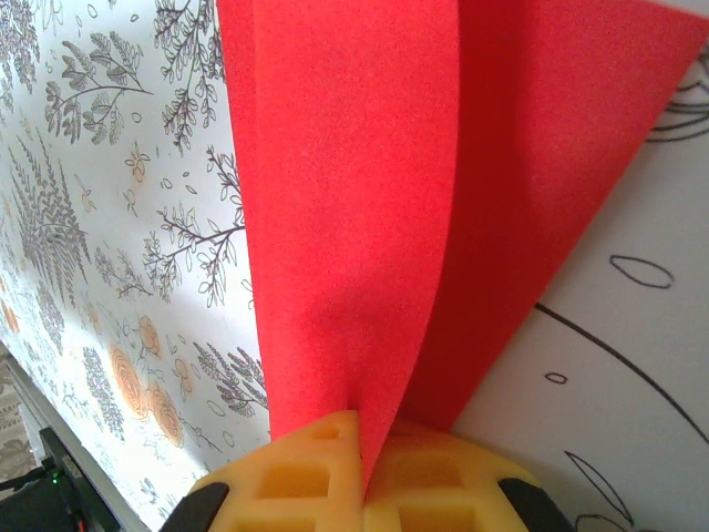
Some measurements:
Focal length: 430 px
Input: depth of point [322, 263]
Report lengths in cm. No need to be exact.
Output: approximately 8 cm
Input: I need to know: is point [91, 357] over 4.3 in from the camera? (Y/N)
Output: Y
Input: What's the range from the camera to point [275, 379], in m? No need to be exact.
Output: approximately 0.10 m
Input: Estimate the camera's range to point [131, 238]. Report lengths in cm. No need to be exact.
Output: approximately 16 cm
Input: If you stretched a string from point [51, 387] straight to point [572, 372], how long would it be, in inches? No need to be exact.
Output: approximately 18 in
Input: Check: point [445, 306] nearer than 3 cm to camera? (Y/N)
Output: N
